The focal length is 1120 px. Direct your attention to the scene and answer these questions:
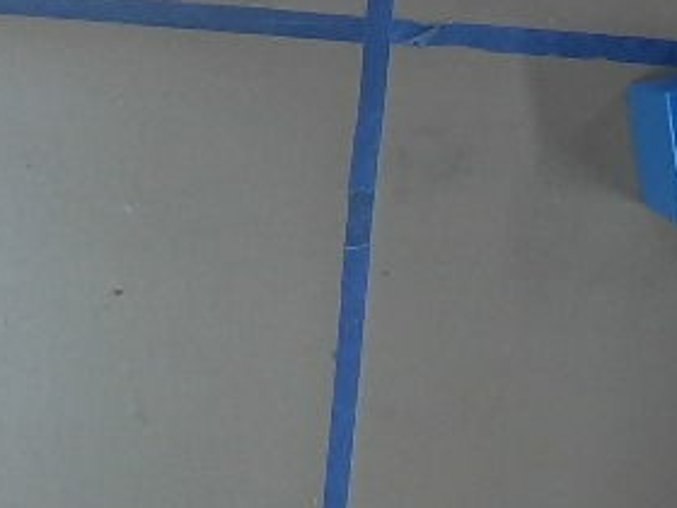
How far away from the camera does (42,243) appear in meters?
0.442

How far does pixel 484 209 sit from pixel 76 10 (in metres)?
0.173

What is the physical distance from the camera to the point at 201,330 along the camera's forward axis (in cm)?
45.0

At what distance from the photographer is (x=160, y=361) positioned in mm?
453

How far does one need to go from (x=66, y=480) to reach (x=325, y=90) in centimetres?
19.1

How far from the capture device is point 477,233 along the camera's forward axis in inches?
17.54

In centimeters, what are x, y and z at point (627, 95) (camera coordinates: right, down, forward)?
(11.1, -6.1, 43.5)

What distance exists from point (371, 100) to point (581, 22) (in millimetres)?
85

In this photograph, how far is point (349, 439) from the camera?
0.461 meters

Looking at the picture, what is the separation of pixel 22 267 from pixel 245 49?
122mm

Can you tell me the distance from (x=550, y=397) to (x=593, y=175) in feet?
0.304

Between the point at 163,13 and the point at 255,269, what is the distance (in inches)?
4.10

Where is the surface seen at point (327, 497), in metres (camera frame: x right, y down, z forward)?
(-0.005, 0.101, 0.466)

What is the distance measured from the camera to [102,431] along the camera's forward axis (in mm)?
458

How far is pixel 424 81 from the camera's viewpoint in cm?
43.3

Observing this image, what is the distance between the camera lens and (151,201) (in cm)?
43.9

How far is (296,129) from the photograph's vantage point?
1.428 ft

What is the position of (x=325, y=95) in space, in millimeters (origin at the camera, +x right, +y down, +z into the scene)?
(-5, -61, 433)
